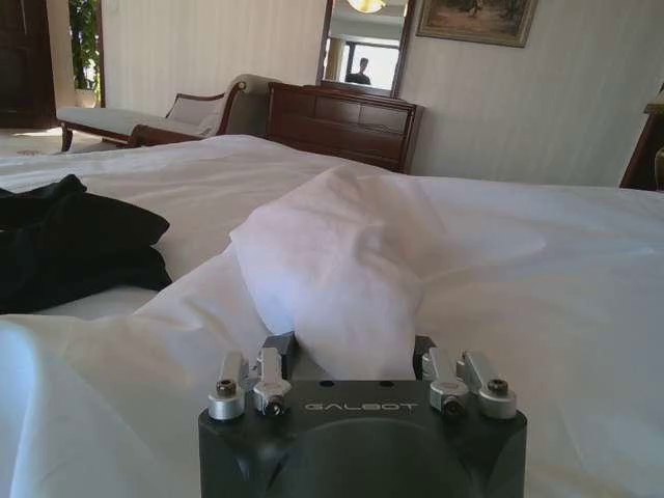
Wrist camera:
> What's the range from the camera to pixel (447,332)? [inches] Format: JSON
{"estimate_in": 12.3}
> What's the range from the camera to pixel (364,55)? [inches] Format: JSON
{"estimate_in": 125.9}
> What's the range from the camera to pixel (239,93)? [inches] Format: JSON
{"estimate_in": 115.0}
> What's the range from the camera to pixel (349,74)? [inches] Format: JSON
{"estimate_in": 129.2}
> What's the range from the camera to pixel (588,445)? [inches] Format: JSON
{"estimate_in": 9.7}
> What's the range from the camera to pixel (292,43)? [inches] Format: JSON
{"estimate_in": 132.9}
